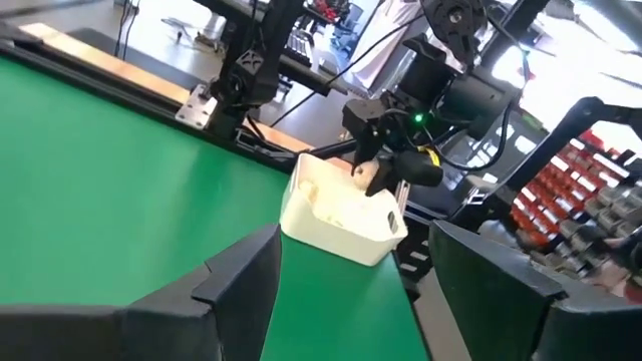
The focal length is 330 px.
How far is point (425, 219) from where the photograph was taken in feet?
2.635

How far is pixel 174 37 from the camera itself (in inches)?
144.03

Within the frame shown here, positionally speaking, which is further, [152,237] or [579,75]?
[579,75]

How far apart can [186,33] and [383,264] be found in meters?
4.219

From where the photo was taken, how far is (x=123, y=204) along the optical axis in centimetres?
40.0

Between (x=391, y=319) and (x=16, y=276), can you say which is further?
(x=391, y=319)

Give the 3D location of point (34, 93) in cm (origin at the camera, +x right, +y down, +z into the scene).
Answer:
(-42.9, -13.4, 47.6)

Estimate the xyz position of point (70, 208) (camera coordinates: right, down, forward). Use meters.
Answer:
(-0.284, 0.027, 0.360)

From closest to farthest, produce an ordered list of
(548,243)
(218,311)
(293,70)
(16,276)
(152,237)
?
1. (218,311)
2. (16,276)
3. (152,237)
4. (293,70)
5. (548,243)

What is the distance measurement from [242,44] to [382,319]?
0.493 m

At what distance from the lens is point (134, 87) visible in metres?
0.601

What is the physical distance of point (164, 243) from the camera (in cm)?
38.6

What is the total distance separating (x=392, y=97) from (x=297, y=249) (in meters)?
0.259

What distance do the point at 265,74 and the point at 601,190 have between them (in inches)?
160.85

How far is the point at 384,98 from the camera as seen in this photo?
43.5 centimetres

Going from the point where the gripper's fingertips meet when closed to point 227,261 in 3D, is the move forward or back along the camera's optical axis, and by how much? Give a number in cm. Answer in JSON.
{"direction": "back", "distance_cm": 3.4}

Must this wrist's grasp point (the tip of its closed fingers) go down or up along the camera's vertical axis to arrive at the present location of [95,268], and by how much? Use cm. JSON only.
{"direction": "down", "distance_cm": 6.5}

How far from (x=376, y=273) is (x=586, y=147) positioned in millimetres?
4202

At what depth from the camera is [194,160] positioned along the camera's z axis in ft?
1.767

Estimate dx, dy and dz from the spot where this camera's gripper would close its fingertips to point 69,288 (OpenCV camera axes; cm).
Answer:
(-24.5, 7.7, 18.7)

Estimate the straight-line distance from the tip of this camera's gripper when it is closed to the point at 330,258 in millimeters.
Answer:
419

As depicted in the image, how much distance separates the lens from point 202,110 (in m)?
0.609

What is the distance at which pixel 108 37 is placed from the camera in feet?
9.472

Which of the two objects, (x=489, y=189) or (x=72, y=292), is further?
(x=489, y=189)

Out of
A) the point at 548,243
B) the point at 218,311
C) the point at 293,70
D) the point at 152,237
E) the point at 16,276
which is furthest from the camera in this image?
the point at 548,243

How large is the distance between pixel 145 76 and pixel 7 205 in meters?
0.438

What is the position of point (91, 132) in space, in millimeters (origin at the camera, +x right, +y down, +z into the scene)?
(-339, -75, 470)
